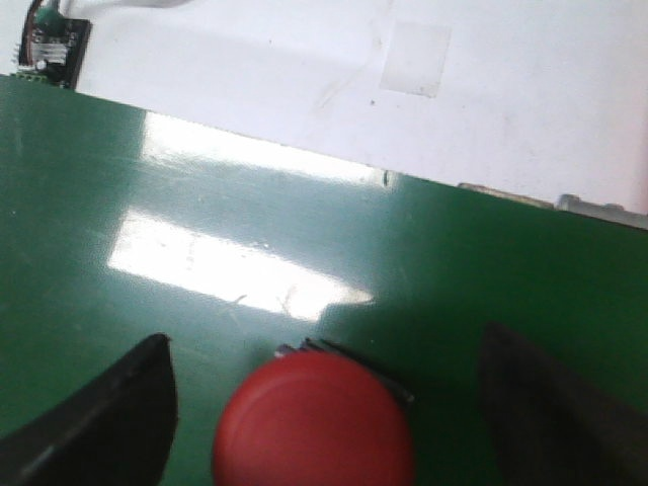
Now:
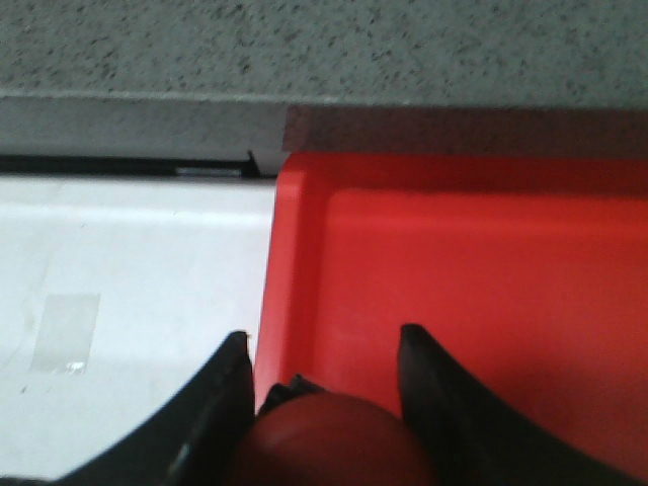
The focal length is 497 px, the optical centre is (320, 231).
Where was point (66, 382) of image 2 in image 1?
[416, 102]
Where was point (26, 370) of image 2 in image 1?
[375, 85]
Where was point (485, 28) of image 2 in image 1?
out of view
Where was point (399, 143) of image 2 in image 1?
out of view
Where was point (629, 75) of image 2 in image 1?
out of view
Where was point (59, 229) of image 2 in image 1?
out of view
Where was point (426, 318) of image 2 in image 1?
out of view
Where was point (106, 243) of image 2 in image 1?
out of view
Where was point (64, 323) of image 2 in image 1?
[413, 49]
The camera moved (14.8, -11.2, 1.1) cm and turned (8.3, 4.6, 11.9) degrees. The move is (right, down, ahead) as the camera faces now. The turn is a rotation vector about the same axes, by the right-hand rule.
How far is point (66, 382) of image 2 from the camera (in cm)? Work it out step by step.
In image 1: (416, 102)
Lens distortion: small
Corrected for the turn = (416, 102) rotated by (-8.3, -4.6, -11.9) degrees = (353, 165)
Parallax in x = 353 − 66 = 287 px
Pixels from centre = 353 − 320 = 33 px
Depth = (focal length × move right − pixels from centre × move ahead) / parallax = (497 × 14.8 − 33 × 1.1) / 287 = (7355.6 − 36.3) / 287 = 7319.3 / 287 = 25.5 cm
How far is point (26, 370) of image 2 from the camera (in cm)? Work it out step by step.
In image 1: (375, 85)
Lens distortion: small
Corrected for the turn = (375, 85) rotated by (-8.3, -4.6, -11.9) degrees = (311, 157)
Parallax in x = 311 − 26 = 285 px
Pixels from centre = 311 − 320 = -9 px
Depth = (focal length × move right − pixels from centre × move ahead) / parallax = (497 × 14.8 − (-9) × 1.1) / 285 = (7355.6 − (-9.9)) / 285 = 7365.5 / 285 = 25.8 cm
